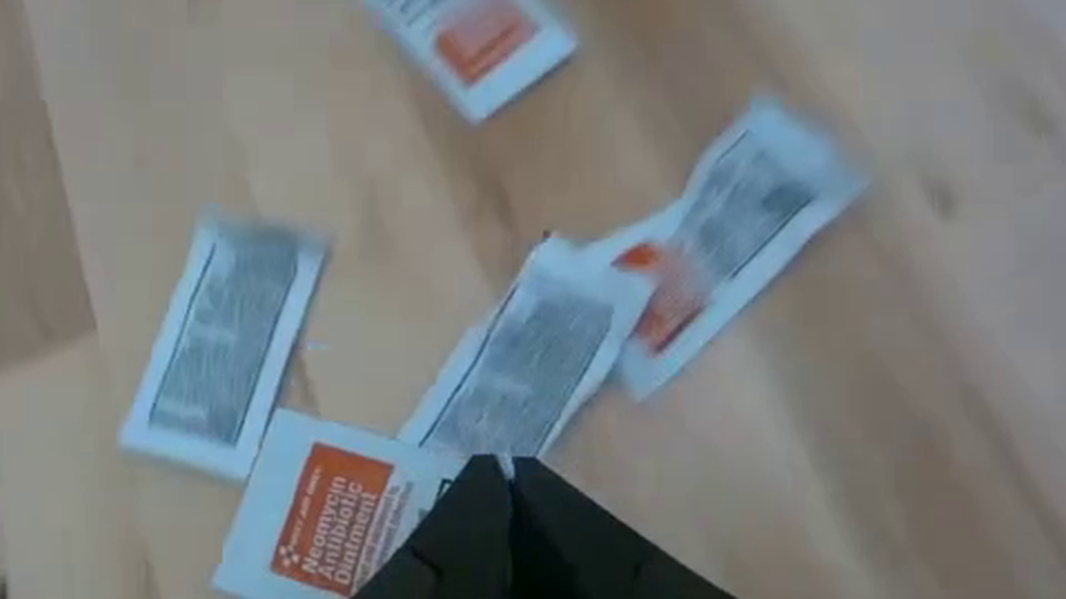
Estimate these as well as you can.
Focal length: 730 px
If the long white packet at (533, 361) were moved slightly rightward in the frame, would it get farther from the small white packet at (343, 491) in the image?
yes
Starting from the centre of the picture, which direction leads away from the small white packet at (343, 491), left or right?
right
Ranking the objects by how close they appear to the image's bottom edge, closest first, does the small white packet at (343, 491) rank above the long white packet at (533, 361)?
yes
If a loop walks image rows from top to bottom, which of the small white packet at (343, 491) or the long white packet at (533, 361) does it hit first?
the long white packet
